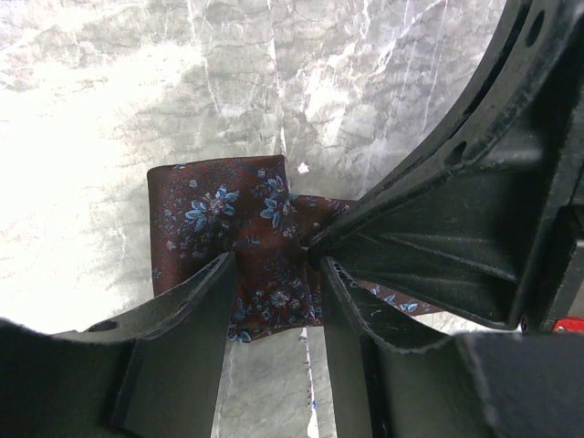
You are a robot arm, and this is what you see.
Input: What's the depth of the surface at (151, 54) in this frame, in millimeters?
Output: I'd estimate 147mm.
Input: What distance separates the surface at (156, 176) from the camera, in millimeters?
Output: 135mm from the camera.
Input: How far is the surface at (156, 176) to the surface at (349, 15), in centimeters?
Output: About 13cm apart.
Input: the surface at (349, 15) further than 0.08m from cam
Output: Yes.
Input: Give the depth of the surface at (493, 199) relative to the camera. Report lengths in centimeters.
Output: I'd say 11cm.
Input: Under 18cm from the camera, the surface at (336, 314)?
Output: Yes.
